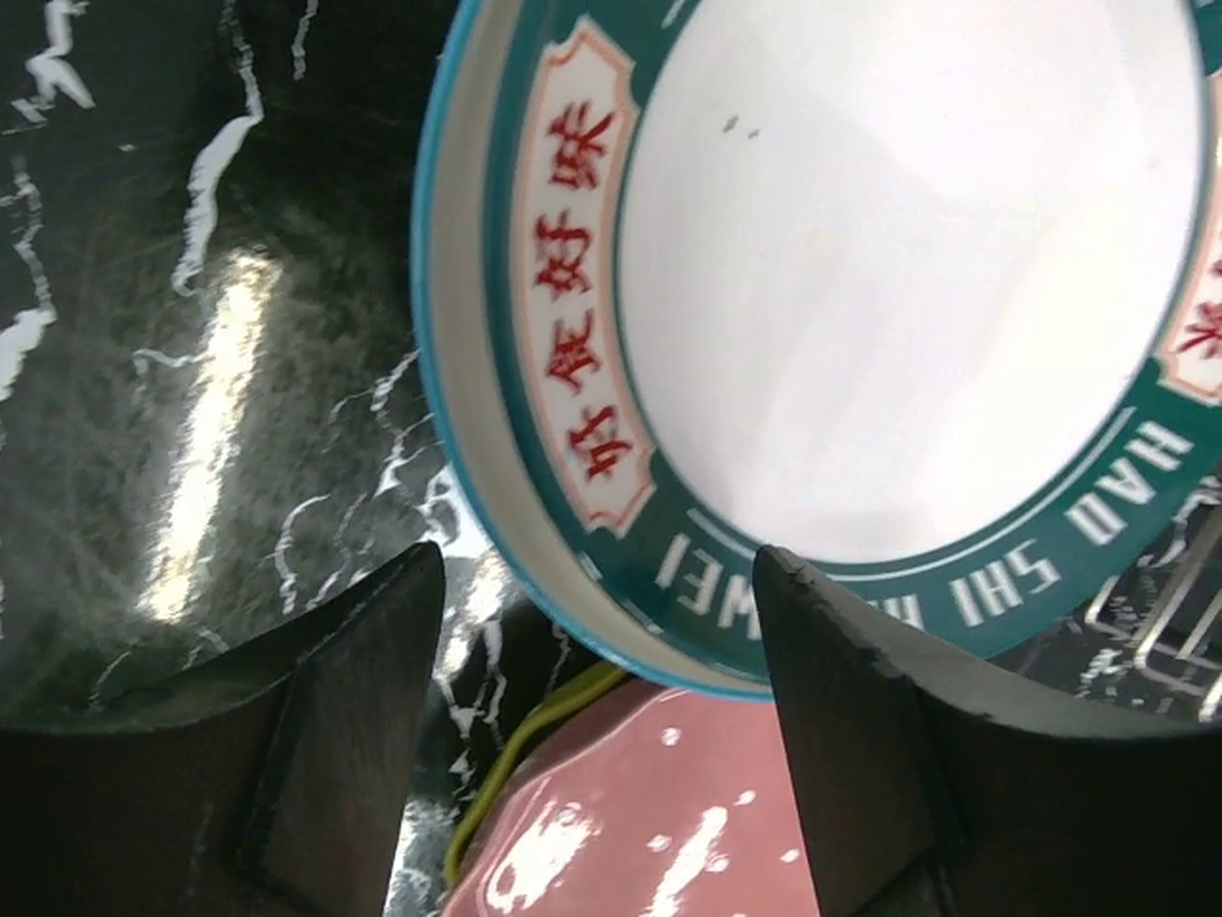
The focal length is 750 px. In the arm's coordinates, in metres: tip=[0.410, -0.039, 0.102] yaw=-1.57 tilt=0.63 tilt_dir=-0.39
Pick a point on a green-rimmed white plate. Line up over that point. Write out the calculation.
Green-rimmed white plate: at (842, 281)
Where the gripper would land: (604, 562)
Error right in the image ≈ 0.059 m
Error up in the image ≈ 0.054 m
Image right, in the arm's axes = (cos(yaw), sin(yaw)) = (cos(-1.57), sin(-1.57)) = (0.001, -1.000)
Image up, in the arm's axes = (-sin(yaw), cos(yaw)) = (1.000, 0.001)
Move = error right * image right + error up * image up = 0.059 * (0.001, -1.000) + 0.054 * (1.000, 0.001) = (0.054, -0.059) m
Target = tip + move = (0.410, -0.039) + (0.054, -0.059) = (0.464, -0.098) m
Distance to move = sqrt(0.054^2 + (-0.059)^2) = 0.080 m
Already lined up (within 0.02 m)? 0.080 >= 0.02, so no
